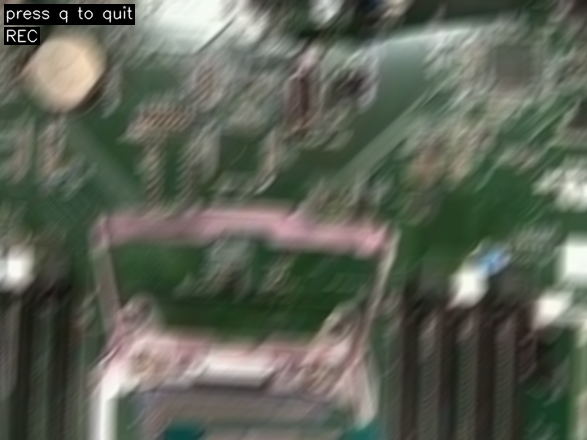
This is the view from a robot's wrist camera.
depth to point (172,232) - 192 mm
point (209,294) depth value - 204 mm
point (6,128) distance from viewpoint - 201 mm
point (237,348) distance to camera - 199 mm
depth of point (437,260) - 209 mm
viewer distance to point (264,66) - 206 mm
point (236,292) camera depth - 205 mm
